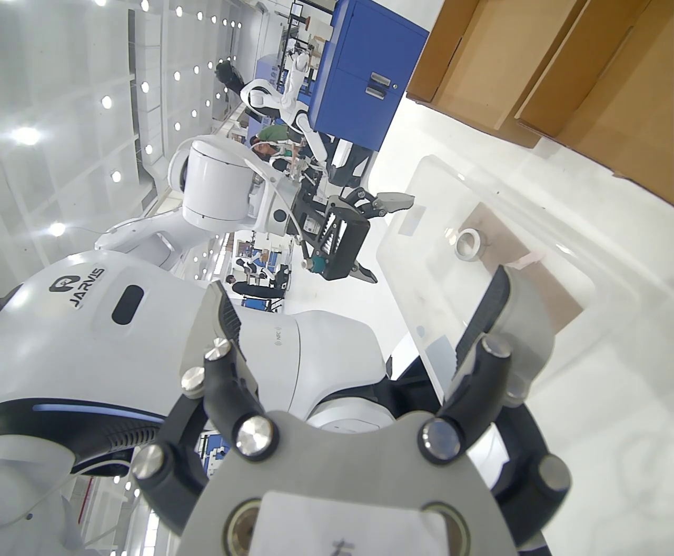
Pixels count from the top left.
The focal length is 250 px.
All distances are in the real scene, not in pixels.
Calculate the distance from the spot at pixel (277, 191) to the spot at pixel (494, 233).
298 mm
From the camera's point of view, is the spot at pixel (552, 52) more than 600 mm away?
No
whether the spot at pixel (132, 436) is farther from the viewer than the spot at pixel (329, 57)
No
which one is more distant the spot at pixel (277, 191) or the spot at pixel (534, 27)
The spot at pixel (534, 27)
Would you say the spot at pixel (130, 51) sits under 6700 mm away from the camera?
Yes
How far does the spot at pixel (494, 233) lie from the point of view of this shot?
357 mm
